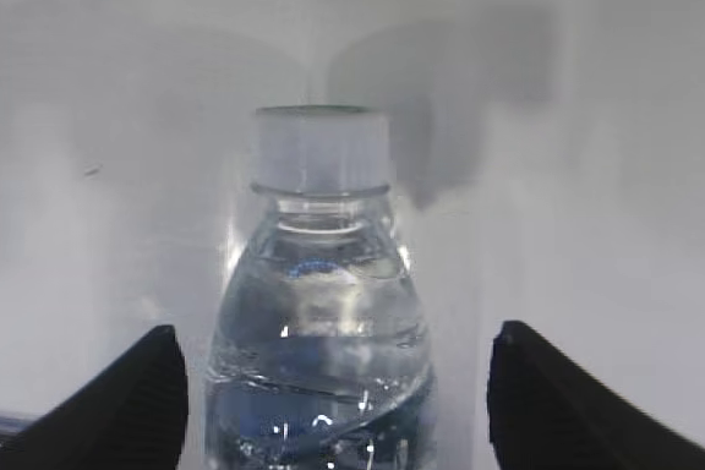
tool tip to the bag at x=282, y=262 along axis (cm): No bag visible
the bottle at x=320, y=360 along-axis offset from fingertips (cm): 1.0
